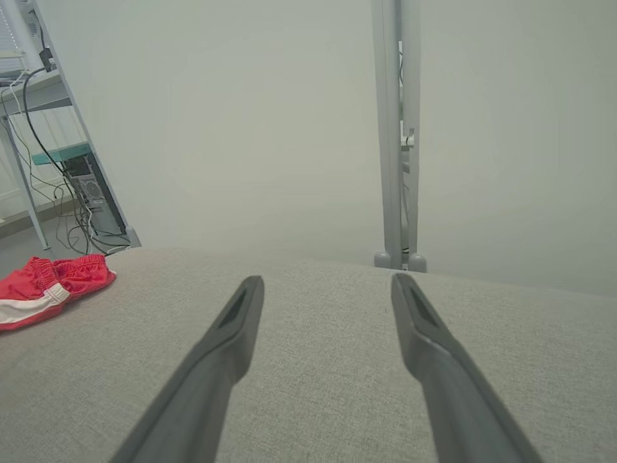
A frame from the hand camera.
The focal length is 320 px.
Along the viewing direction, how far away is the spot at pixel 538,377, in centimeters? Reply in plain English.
Along the camera's viewing axis, the spot at pixel 538,377 is 22.1cm out.

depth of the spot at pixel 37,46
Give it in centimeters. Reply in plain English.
Measured from the camera, the spot at pixel 37,46 is 119.2cm away.

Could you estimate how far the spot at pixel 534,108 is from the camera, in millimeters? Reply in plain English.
The spot at pixel 534,108 sits 477mm from the camera.

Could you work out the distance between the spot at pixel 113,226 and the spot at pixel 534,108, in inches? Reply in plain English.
The Euclidean distance from the spot at pixel 113,226 to the spot at pixel 534,108 measures 78.7in.

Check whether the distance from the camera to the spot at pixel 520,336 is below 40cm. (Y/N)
Y

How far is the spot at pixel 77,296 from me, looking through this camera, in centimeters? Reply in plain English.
The spot at pixel 77,296 sits 43.4cm from the camera.

